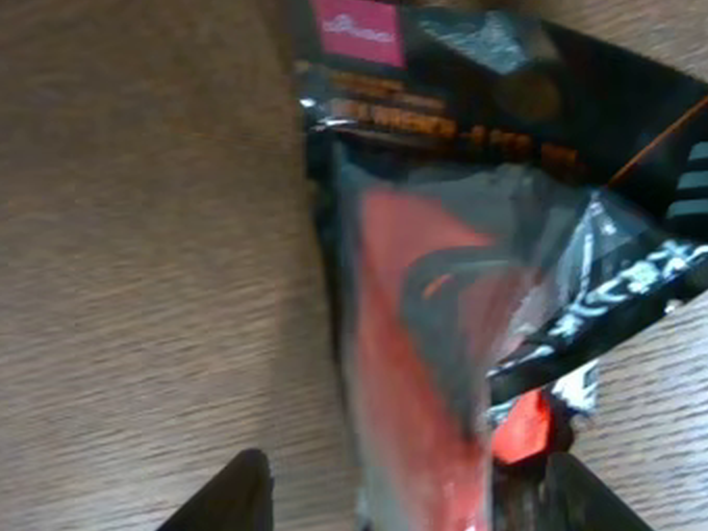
- Does the direction the gripper faces take it within 28 millimeters of the packet?
A. No B. Yes
- A
- Along the tool's pointing axis, how far past the tip is the packet?
A. 18 millimeters B. 6 millimeters C. 31 millimeters D. 10 millimeters
- C
